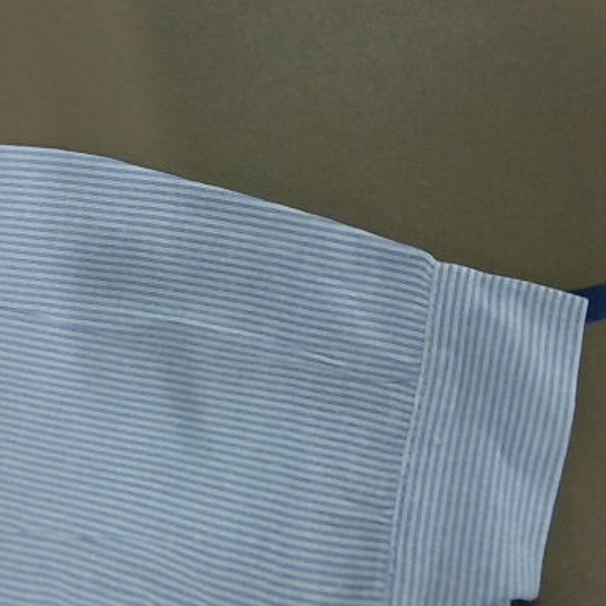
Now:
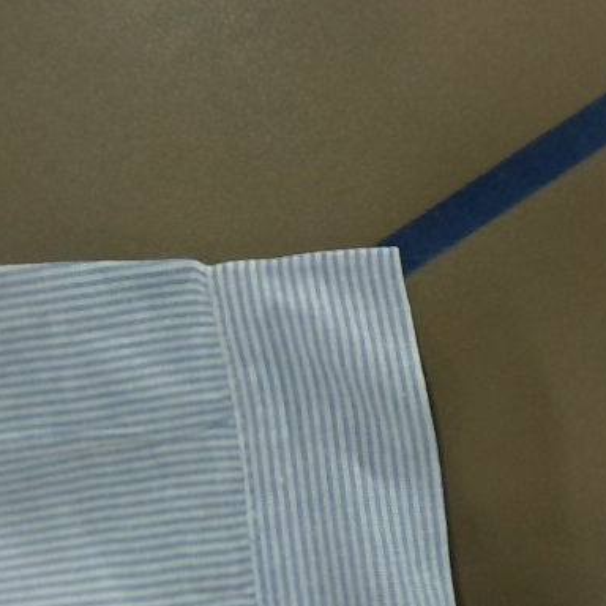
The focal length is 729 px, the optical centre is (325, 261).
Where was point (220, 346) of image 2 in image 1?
[425, 324]
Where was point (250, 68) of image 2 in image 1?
[522, 124]
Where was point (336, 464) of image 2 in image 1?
[484, 444]
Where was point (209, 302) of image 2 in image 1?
[429, 288]
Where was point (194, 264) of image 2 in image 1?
[427, 256]
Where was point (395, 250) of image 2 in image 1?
[585, 300]
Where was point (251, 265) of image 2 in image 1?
[471, 273]
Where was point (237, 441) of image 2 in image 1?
[413, 399]
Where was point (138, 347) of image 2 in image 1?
[362, 303]
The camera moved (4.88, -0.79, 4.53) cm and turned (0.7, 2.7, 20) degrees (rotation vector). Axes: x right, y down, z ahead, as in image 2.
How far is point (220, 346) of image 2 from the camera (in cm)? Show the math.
In image 1: (425, 324)
Lens distortion: small
Without the rotation = (425, 324) rotated by (-0.7, -2.7, -20) degrees = (408, 300)
Shift in x = 408 − 220 = 188 px
Pixels from centre = 408 − 325 = 83 px
Depth = (focal length × move right − pixels from centre × move ahead) / shift = (729 × 4.88 − 83 × 4.53) / 188 = (3557.52 − 375.99) / 188 = 3181.53 / 188 = 16.9 cm
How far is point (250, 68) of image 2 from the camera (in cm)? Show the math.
In image 1: (522, 124)
Lens distortion: small
Without the rotation = (522, 124) rotated by (-0.7, -2.7, -20) degrees = (430, 82)
Shift in x = 430 − 250 = 180 px
Pixels from centre = 430 − 325 = 105 px
Depth = (focal length × move right − pixels from centre × move ahead) / shift = (729 × 4.88 − 105 × 4.53) / 180 = (3557.52 − 475.65) / 180 = 3081.87 / 180 = 17.1 cm
